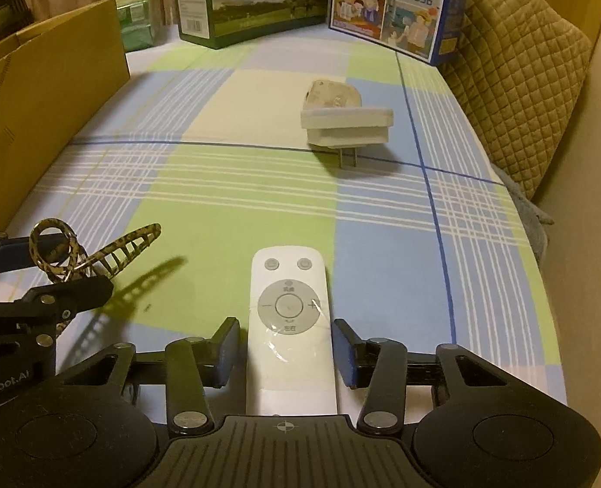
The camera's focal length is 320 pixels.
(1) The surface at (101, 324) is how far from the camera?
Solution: ~6.5 in
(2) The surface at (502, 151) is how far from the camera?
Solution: ~24.5 in
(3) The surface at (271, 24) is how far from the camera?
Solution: ~18.6 in
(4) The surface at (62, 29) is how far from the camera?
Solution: ~8.3 in
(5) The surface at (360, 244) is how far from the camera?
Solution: ~8.3 in
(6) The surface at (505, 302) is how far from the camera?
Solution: ~7.3 in
